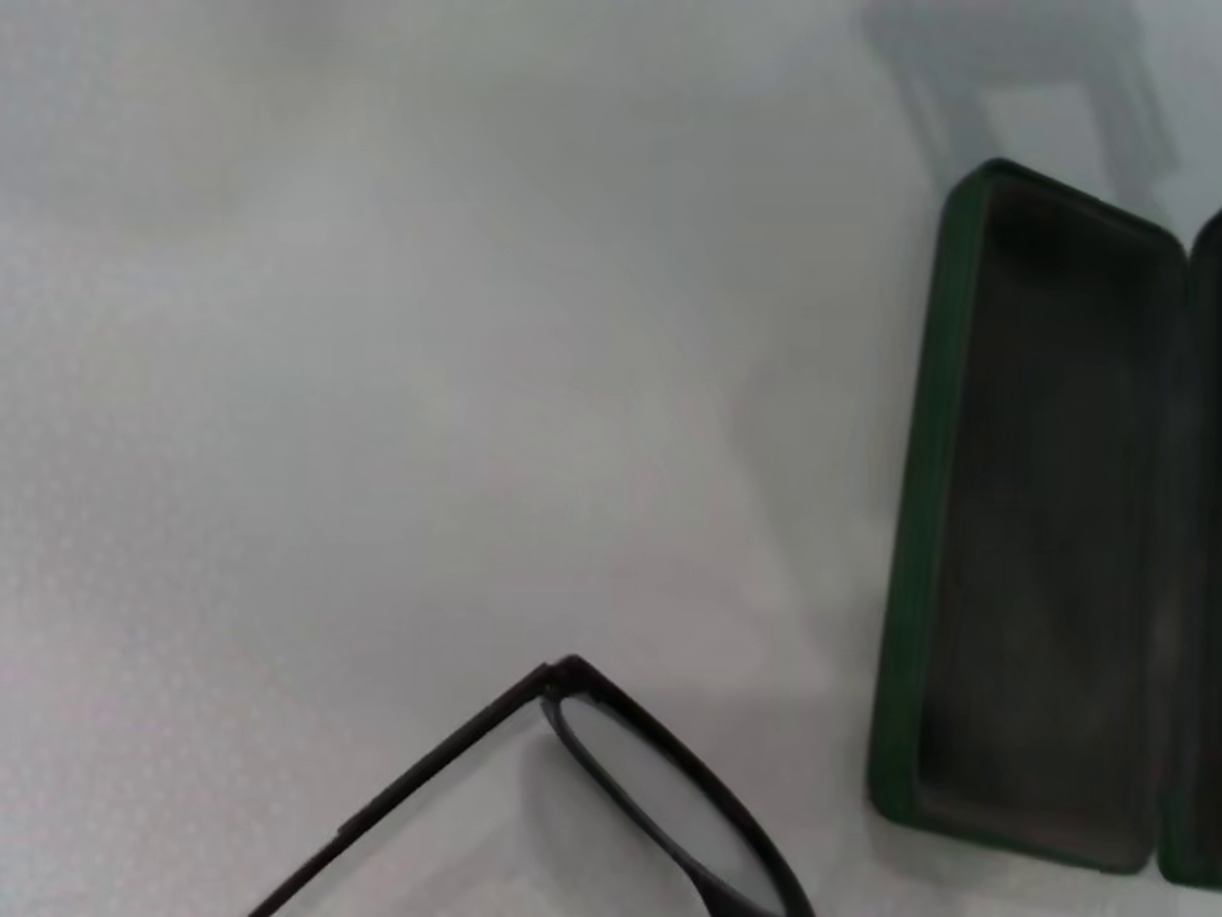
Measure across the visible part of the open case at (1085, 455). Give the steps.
Actual span ≈ 16.1 cm
Endpoints: (1041, 855), (1113, 209)
Span in pixels = sqrt((1113 - 1041)^2 + (855 - 209)^2) = 650 px
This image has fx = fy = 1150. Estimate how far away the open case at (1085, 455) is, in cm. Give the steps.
Distance from the camera = focal length * actual span / span in pixels = 1150 * 16.1 / 650 = 28.5 cm
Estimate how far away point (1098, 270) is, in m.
0.297
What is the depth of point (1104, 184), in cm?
30.9
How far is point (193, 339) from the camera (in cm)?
21.6
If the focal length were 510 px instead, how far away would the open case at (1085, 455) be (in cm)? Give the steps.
Distance from the camera = focal length * actual span / span in pixels = 510 * 16.1 / 650 = 12.6 cm
